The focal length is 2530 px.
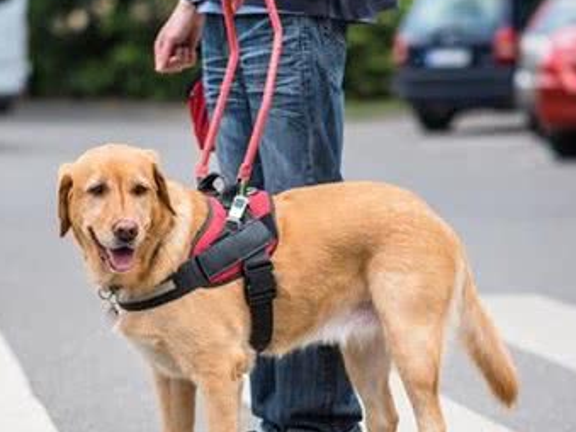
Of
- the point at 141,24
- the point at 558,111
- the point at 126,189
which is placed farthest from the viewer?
the point at 141,24

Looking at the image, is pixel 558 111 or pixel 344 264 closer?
pixel 344 264

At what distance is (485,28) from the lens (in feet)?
89.6

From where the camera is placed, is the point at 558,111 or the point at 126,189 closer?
the point at 126,189

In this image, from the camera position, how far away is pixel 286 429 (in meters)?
6.51

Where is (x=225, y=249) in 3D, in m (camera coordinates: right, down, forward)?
(-0.15, 0.08, 5.86)

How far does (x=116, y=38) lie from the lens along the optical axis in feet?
130

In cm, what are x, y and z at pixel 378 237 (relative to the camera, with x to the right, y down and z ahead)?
(21, 5, 603)

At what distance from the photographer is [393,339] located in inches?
237

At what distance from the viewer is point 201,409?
7911 millimetres

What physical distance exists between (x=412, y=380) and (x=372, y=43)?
31.9 m

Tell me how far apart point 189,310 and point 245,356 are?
7.0 inches

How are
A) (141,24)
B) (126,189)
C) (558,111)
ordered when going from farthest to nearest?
(141,24)
(558,111)
(126,189)

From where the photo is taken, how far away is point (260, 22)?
21.3 feet

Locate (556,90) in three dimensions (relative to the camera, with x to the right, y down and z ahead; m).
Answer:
(2.32, -1.08, 21.85)

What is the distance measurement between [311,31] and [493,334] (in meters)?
0.92

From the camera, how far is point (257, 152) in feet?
21.6

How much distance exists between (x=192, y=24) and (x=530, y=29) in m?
16.8

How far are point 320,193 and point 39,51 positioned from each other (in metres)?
34.3

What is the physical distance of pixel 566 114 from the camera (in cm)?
2191

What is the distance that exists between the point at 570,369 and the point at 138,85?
30.5 metres

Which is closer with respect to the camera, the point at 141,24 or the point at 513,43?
the point at 513,43

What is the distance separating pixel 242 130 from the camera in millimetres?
6585
